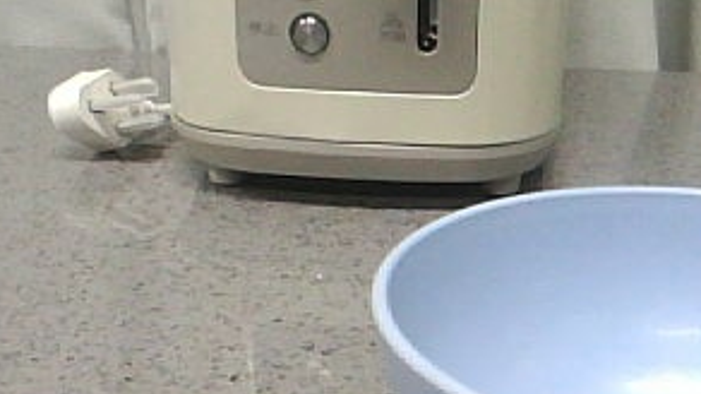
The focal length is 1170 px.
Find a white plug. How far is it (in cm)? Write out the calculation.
Location: (106, 109)
Edges: (57, 128), (157, 86)
Size in the image = √((157 - 57)² + (128 - 86)²) = 108 px
Real size ≈ 4.2 cm
Distance from the camera = focal length × real size / size in the image = 1170 × 4.2 / 108 = 45.5 cm
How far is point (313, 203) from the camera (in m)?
0.446
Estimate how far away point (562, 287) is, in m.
0.289
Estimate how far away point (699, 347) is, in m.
0.292
